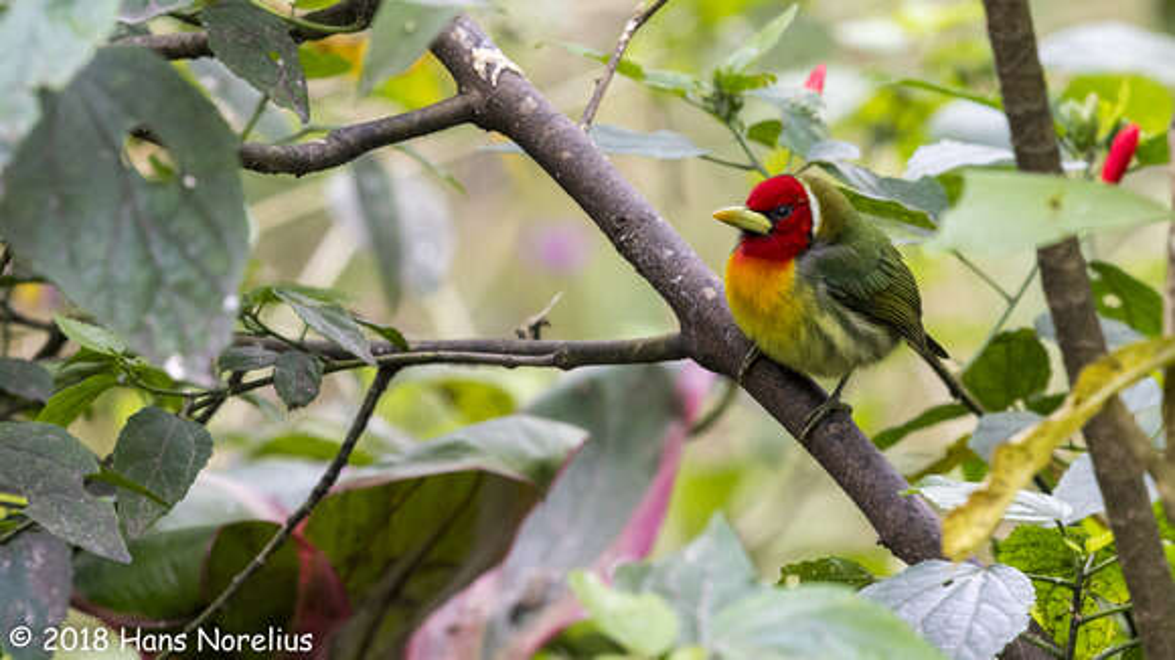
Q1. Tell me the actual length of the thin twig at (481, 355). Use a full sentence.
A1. The object referred to as the thin twig at (481, 355) is roughly 0.196 m long.

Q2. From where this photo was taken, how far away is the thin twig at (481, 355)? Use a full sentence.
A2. The thin twig at (481, 355) has a depth from the camera of 0.692 m.

